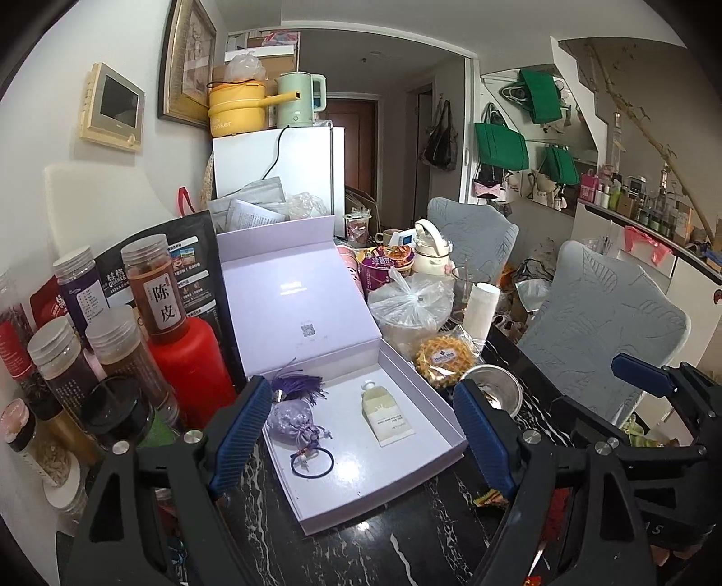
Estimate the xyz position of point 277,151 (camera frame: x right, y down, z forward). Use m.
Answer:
(-0.300, -0.564, 0.873)

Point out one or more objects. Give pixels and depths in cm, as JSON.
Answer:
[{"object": "tassel", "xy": [302, 386], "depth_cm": 39.4}, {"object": "flat pale bottle", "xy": [385, 415], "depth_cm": 36.0}, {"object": "wrapped waffle", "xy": [444, 359], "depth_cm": 41.6}, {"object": "plastic bag", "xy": [406, 301], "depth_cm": 46.4}, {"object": "red bottle", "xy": [189, 360], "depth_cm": 26.7}, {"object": "open lilac gift box", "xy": [447, 428], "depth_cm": 32.8}]

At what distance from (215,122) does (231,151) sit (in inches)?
5.39

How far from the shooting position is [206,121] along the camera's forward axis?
0.78m

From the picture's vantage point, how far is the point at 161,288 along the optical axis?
24.1cm

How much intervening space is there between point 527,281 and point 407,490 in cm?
188.2

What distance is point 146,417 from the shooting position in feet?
0.53

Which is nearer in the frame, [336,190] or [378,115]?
[336,190]

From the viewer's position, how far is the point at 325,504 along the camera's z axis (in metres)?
0.26

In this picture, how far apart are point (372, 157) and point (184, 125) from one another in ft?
11.15

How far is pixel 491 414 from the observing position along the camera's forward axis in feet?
0.28

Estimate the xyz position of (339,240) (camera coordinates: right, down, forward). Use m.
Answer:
(-0.071, -0.227, 0.950)

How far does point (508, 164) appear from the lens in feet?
5.09

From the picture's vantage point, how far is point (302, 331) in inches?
16.39

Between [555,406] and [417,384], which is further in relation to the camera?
[417,384]

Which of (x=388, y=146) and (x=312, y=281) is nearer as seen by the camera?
(x=312, y=281)

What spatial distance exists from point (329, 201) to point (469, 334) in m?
0.79

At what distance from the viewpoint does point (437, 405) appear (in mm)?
343
